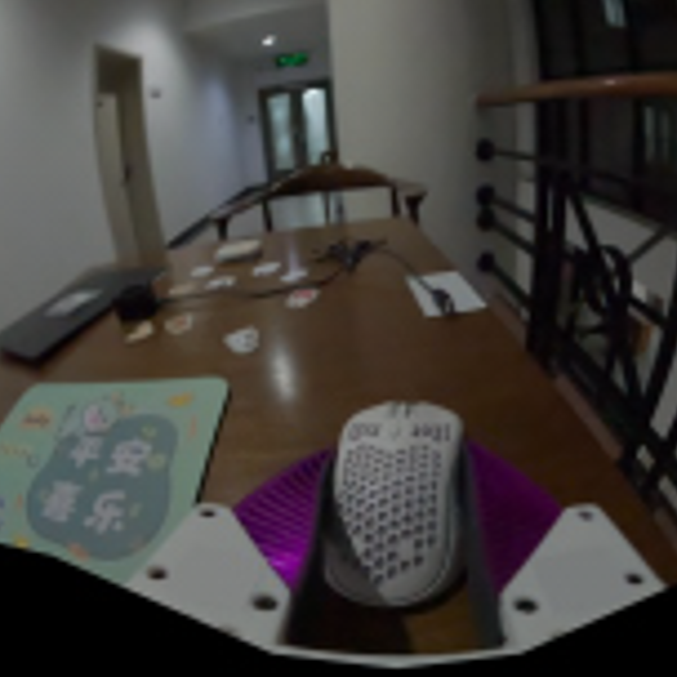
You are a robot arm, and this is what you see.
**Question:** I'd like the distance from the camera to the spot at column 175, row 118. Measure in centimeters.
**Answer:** Approximately 369 cm.

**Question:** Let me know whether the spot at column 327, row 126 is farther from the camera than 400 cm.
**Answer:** Yes

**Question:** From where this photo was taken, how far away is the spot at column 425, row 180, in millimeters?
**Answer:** It's about 1431 mm away.

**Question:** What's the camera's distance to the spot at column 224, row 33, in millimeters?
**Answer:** Roughly 3794 mm from the viewpoint.

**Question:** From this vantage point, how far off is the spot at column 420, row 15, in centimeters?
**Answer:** Depth: 110 cm.

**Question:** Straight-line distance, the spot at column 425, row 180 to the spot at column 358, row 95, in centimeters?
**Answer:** Just about 49 cm.

